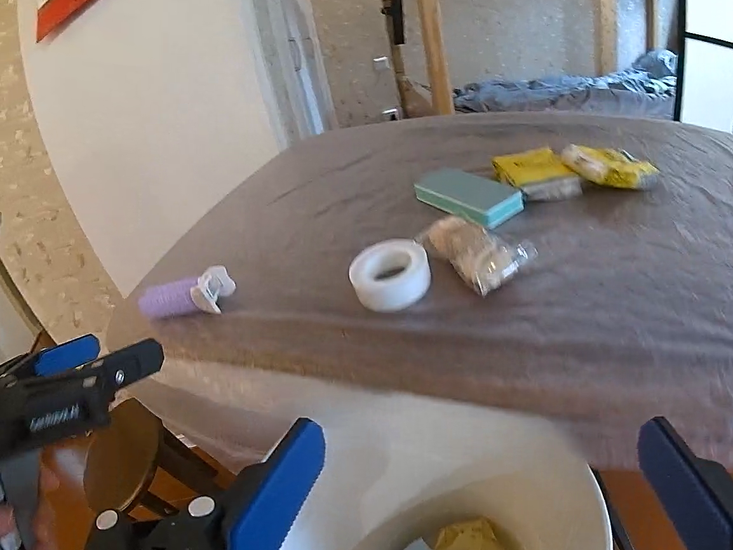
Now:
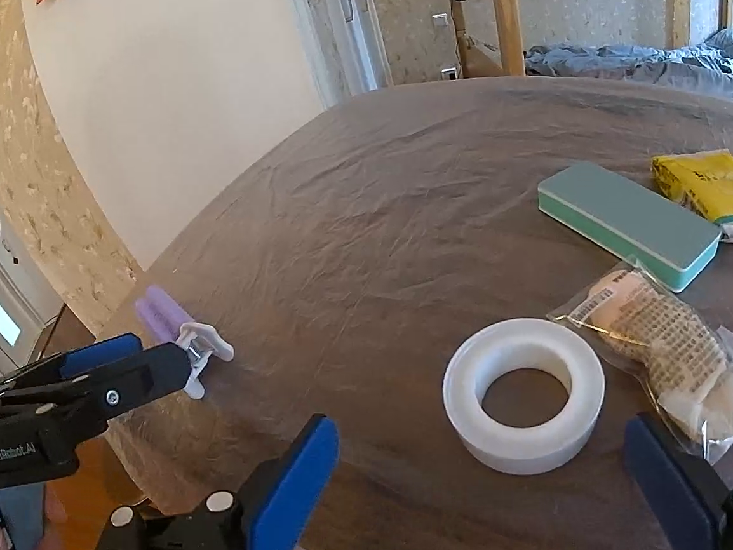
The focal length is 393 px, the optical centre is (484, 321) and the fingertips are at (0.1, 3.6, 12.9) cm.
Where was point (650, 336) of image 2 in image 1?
[454, 238]
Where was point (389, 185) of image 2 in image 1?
[328, 196]
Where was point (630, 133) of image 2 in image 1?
[490, 148]
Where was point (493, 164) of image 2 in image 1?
[396, 177]
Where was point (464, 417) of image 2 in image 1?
[359, 281]
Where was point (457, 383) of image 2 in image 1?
[356, 270]
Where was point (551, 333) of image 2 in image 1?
[403, 245]
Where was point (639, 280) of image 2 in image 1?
[457, 219]
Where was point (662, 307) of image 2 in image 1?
[464, 227]
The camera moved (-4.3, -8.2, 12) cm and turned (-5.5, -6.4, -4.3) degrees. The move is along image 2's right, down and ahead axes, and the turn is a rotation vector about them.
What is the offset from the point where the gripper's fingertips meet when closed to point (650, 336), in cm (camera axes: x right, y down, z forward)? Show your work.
Same point in image 1: (454, 238)
Lens distortion: too large to triangulate
Estimated depth ≈ 12.5 cm
Right of the camera ≈ 5.6 cm
Down from the camera ≈ 0.5 cm
From the fingertips = (right, down, depth) − fingertips = (5.6, 0.5, 12.5) − (0.1, 3.6, 12.9) = (5.5, -3.1, -0.4) cm
Would closing now pinch that exact spot? no
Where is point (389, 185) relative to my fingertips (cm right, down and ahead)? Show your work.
Same point in image 1: (328, 196)
Lens distortion: too large to triangulate
Estimated depth ≈ 24.7 cm
Right of the camera ≈ -6.4 cm
Down from the camera ≈ -9.1 cm
From the fingertips = (right, down, depth) − fingertips = (-6.4, -9.1, 24.7) − (0.1, 3.6, 12.9) = (-6.5, -12.7, 11.8) cm
Would closing now pinch that exact spot? no
